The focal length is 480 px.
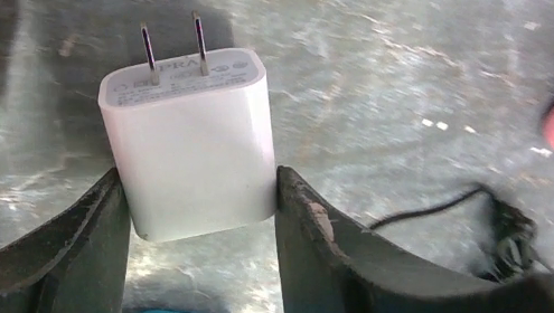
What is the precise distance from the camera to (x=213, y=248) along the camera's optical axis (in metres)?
0.185

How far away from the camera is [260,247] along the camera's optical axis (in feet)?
0.633

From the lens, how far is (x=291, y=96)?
0.517 feet

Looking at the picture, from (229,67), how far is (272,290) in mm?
120

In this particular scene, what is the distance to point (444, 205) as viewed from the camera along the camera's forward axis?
0.217 metres

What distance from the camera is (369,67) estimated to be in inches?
6.38

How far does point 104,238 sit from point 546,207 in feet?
0.711

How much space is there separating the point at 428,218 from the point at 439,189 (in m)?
0.016

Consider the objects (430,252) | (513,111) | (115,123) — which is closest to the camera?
(115,123)

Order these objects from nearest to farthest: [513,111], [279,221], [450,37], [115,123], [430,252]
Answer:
[115,123], [279,221], [450,37], [513,111], [430,252]

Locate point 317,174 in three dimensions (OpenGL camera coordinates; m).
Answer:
(0.014, -0.006, -0.181)

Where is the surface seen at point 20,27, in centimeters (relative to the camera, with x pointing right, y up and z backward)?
(-6.6, 3.3, -11.5)

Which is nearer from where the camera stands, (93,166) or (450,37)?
(93,166)

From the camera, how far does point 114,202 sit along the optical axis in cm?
11.3

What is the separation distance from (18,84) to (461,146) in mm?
162

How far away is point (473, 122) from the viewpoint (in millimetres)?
195

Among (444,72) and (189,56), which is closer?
(189,56)

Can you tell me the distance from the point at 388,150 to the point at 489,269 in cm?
10.3

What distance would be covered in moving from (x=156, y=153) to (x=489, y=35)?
0.122m

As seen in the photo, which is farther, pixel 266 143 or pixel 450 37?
pixel 450 37

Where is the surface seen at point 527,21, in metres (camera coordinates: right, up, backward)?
(0.085, 0.047, -0.175)

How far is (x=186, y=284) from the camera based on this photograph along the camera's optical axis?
19.1 cm

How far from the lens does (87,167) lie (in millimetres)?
145
